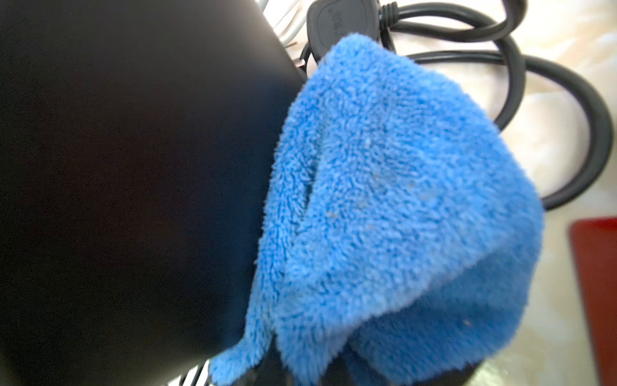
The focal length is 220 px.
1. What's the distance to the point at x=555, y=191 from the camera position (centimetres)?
I'd say 10.6 centimetres.
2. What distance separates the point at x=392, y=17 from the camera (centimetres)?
Close to 13.6 centimetres.
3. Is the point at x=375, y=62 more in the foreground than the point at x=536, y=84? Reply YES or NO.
YES
